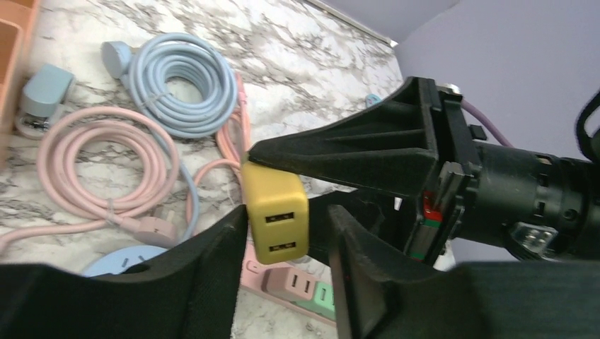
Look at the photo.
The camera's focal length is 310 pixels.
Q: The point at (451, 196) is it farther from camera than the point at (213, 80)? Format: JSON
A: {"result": false}
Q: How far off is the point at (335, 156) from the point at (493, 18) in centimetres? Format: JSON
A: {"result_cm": 80.4}
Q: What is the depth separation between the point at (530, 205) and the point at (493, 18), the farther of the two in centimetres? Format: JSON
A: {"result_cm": 56.4}
